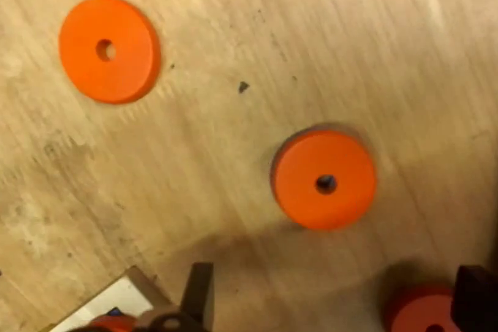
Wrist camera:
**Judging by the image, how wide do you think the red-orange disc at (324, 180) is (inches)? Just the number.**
1.4

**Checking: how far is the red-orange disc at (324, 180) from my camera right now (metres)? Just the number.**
0.164

